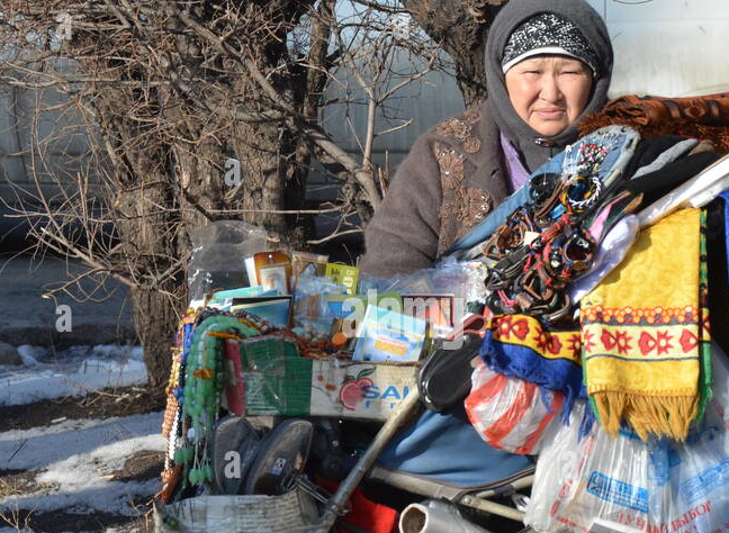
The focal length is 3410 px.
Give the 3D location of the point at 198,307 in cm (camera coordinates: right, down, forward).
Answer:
(-40, 10, 815)

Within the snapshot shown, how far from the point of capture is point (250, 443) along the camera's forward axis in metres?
7.94

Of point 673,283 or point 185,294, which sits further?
point 185,294

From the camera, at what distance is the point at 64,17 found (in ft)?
34.0

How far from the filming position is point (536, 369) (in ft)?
24.2

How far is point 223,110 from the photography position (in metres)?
10.4

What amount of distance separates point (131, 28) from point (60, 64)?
142cm

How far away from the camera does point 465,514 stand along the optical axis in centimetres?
797

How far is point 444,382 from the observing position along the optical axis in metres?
7.45

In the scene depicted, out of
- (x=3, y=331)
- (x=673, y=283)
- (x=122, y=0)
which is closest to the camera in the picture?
(x=673, y=283)

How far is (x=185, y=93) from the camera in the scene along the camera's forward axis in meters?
10.5

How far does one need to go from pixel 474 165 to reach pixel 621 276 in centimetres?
124

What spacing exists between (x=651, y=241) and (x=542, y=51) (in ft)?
2.95

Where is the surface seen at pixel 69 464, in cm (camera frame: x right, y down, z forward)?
(-107, 72, 1234)

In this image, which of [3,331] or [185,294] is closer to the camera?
[185,294]

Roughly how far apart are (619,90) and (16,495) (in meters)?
6.24

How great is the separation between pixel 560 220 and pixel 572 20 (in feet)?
2.78

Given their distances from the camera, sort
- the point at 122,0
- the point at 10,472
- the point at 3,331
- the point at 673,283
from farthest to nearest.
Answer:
the point at 3,331 > the point at 10,472 > the point at 122,0 > the point at 673,283

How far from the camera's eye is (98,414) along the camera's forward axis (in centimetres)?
1346

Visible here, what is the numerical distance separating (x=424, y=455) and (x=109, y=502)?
12.8 ft

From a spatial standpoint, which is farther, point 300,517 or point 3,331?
point 3,331

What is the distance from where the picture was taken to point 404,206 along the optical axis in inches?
336

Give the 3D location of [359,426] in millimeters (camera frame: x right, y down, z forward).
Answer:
(-12, 381, 8102)
